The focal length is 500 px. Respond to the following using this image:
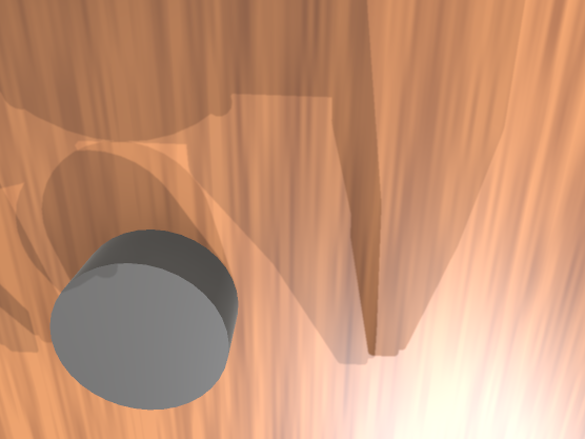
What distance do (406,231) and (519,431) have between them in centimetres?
6.4

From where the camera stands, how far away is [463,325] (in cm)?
11.3

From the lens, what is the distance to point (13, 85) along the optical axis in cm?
9.3

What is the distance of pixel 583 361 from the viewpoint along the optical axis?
0.116 m

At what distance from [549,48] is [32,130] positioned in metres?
0.098

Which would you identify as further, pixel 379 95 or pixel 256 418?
pixel 256 418

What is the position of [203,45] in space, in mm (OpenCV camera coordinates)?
(-16, -32, 89)

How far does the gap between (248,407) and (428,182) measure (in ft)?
0.233

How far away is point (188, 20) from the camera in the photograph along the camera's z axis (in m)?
0.088

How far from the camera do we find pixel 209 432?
0.128 meters

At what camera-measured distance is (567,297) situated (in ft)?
0.357

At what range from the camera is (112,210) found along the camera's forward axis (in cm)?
10.3

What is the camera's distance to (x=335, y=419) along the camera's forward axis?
0.125 m

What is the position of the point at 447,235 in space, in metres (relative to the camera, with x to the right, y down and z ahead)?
(0.032, 0.003, 0.104)

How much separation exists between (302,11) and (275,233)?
0.143 feet

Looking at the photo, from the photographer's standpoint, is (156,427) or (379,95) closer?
(379,95)
